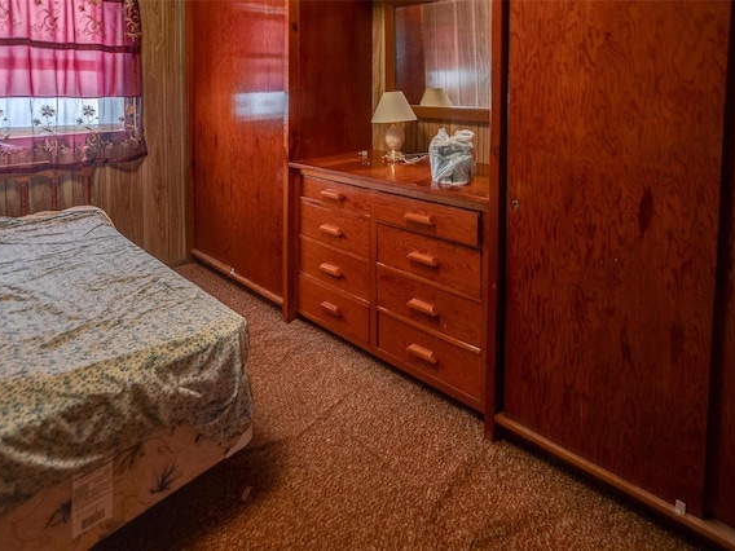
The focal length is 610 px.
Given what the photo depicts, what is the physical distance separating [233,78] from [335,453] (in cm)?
220

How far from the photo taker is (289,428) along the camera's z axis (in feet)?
7.02

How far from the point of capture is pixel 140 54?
11.4 feet

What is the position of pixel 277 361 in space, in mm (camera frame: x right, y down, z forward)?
(-392, 375, 2658)

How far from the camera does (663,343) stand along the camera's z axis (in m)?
1.54

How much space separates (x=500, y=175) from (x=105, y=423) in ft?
4.19

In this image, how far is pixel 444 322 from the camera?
2213mm

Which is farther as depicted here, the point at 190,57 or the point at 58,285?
the point at 190,57

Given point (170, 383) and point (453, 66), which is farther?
point (453, 66)

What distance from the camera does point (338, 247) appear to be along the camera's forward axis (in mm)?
2699

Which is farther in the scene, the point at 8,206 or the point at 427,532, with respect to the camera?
the point at 8,206

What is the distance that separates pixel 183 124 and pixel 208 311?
2.37m

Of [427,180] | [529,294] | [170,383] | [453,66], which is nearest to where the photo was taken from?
[170,383]

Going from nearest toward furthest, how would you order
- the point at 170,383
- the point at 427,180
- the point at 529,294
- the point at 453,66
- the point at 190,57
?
the point at 170,383
the point at 529,294
the point at 427,180
the point at 453,66
the point at 190,57

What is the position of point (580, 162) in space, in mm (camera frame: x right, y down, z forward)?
(576, -306, 1638)

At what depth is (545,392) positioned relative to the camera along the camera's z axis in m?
1.86

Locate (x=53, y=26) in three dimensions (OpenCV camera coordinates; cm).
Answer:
(-159, -126, 310)

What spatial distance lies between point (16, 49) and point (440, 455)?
279 cm

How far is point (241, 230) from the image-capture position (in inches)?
135

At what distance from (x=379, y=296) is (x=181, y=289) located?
0.84m

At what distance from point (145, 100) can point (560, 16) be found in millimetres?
2704

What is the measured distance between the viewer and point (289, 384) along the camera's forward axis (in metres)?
2.46

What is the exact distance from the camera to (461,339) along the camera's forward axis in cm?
216
